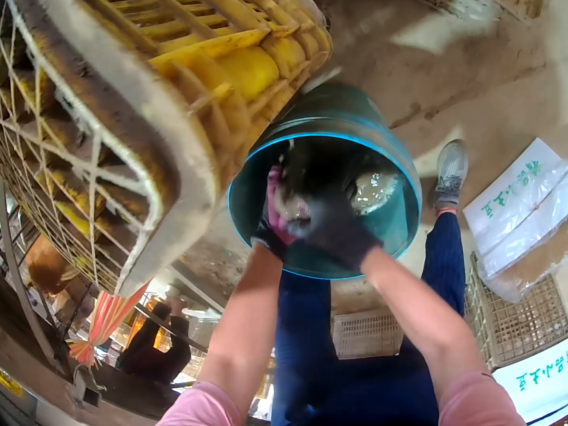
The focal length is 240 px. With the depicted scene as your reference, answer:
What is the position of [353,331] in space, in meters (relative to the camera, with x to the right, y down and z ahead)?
(0.364, 0.653, 1.189)

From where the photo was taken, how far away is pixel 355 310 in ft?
4.249

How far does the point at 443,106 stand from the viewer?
1.588 feet

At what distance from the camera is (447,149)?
21.73 inches

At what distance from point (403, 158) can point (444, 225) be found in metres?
0.410

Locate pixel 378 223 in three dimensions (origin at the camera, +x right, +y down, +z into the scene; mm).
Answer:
(197, 23, 485)

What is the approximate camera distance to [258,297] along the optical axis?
33.6 cm

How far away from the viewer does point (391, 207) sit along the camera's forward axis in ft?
1.507

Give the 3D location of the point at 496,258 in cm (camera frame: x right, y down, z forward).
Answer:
(54.8, 12.7, 44.8)

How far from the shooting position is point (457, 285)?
18.16 inches

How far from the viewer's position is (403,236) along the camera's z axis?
381mm

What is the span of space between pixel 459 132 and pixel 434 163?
0.127 metres

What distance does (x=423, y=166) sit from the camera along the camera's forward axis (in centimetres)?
62.8

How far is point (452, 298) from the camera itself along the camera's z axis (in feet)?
1.458
